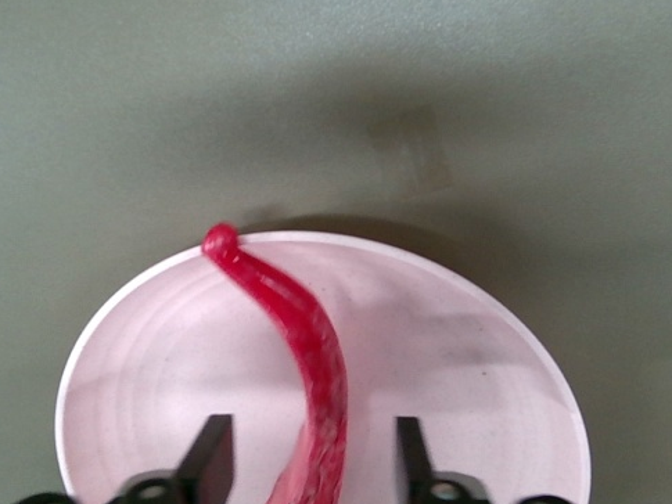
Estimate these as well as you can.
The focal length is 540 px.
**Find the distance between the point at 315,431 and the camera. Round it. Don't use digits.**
seven inches

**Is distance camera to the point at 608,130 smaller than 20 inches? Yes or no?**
yes

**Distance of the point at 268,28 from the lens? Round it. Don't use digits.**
seven inches

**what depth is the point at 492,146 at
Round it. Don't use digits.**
seven inches

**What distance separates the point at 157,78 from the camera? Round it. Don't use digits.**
seven inches

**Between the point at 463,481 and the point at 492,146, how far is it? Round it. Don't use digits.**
four inches

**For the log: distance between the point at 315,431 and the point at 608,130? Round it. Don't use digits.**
six inches

